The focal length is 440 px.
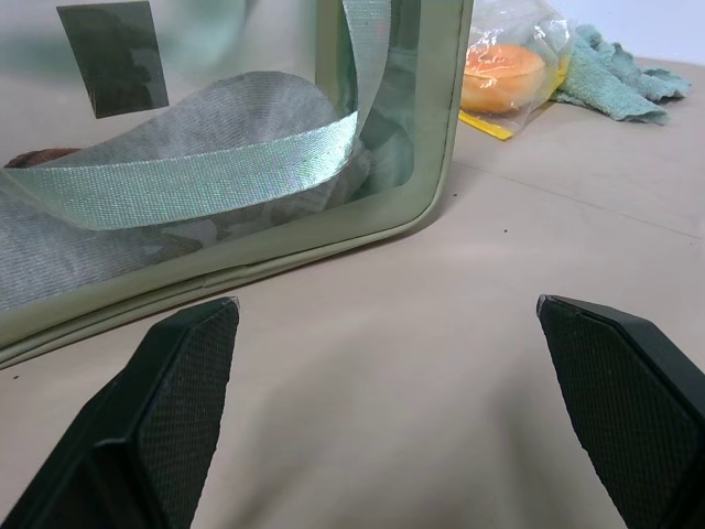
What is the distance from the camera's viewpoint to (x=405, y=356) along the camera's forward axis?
0.538ft

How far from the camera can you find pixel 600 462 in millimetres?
76

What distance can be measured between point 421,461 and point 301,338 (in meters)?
0.066

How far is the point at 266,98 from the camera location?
17.0cm

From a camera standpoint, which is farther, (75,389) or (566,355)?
(75,389)

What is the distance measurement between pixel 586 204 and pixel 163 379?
0.258 metres

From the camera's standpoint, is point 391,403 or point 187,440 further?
point 391,403

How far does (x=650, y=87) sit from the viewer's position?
38.3cm

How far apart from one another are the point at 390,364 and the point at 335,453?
4.1 centimetres

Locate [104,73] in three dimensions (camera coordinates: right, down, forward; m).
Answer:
(-0.080, -0.063, 0.141)

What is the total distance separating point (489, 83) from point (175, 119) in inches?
10.14

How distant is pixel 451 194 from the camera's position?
10.16 inches

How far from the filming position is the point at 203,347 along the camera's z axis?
0.258 feet

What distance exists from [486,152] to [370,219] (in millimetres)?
142

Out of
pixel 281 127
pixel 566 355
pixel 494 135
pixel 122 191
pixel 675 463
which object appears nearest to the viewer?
pixel 675 463

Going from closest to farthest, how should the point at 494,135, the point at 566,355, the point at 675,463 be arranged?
the point at 675,463 < the point at 566,355 < the point at 494,135

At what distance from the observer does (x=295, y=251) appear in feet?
0.649

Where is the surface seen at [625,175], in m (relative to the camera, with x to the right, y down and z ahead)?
(0.182, -0.057, 0.281)

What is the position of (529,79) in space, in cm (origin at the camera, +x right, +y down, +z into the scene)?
(14.4, -14.5, 34.1)

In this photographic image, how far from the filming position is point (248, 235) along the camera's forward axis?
18.0 centimetres

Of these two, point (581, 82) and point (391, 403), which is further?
point (581, 82)

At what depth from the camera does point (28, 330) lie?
157 mm

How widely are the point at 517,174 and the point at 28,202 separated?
0.259m
